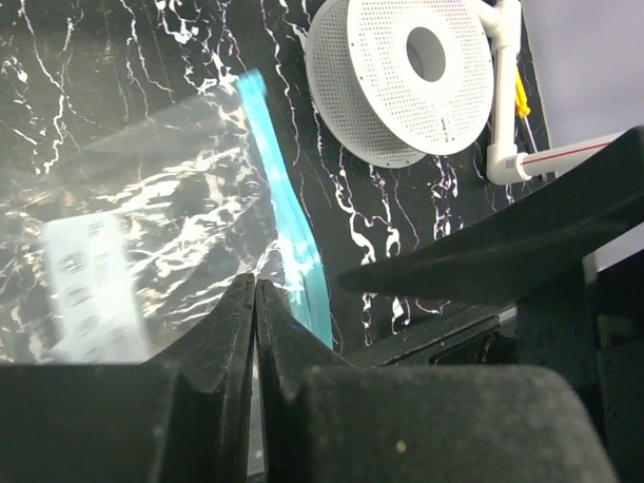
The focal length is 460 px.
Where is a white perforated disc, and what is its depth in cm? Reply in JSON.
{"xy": [366, 137], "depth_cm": 47.3}
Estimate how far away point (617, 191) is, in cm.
12.1
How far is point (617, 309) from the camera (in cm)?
14.5
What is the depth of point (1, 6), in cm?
32.5
